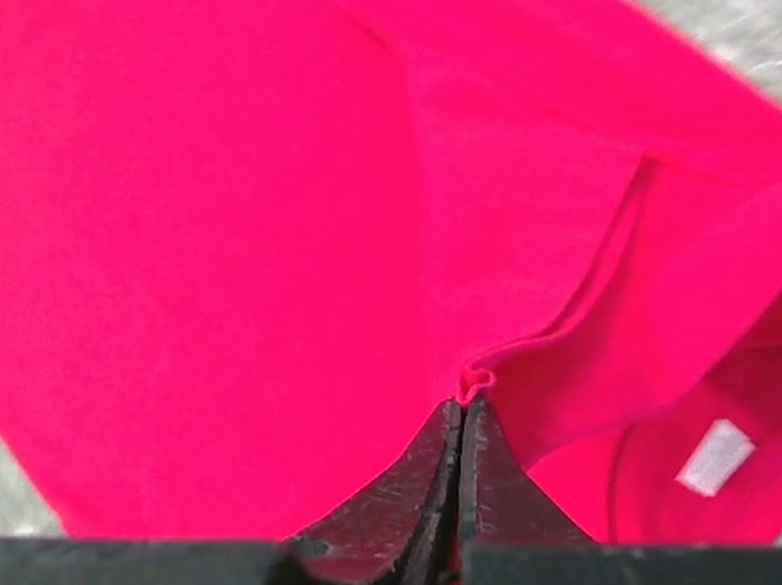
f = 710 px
Question: camera frame: the location of the white label at [723, 450] relative to the t-shirt at [266, 179], as left/right, up/down, forward/back distances?
Answer: right 19.3 centimeters, down 11.7 centimeters, back 8.6 centimeters

Question: Is the white label at [723, 450] thinner than 3 centimeters across? (yes/no)
Answer: yes

